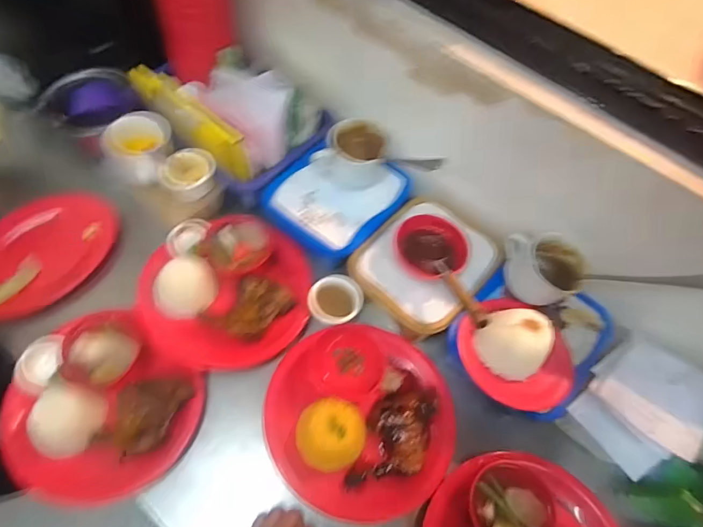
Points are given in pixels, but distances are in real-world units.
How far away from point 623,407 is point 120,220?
734mm

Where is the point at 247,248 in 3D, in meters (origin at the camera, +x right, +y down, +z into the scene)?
(-0.158, -0.020, 0.609)

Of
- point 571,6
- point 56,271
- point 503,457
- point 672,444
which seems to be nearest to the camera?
point 672,444

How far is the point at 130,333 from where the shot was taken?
0.538 metres

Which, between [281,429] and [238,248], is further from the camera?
[238,248]

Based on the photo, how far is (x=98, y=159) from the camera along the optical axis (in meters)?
0.677

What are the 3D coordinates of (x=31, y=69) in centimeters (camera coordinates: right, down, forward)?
(-52.2, -31.4, 65.0)

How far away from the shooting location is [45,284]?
57.4cm

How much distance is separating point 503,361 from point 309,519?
1.015 feet

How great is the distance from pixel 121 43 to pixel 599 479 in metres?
0.982

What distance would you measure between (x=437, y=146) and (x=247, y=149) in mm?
289

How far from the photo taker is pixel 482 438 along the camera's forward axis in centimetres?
57.0

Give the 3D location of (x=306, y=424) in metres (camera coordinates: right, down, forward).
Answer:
(-0.058, 0.200, 0.491)

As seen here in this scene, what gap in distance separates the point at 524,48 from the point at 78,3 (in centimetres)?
63.1

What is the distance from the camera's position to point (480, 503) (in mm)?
491

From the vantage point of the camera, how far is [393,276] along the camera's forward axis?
0.609 meters

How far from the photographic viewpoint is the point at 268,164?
25.49 inches

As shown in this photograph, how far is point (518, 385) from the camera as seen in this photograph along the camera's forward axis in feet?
1.723

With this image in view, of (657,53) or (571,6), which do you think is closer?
(657,53)

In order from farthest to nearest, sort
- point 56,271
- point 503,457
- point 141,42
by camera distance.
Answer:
1. point 141,42
2. point 56,271
3. point 503,457

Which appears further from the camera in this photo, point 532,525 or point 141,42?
point 141,42

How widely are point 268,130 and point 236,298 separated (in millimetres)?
257

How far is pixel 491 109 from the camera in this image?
56.2cm
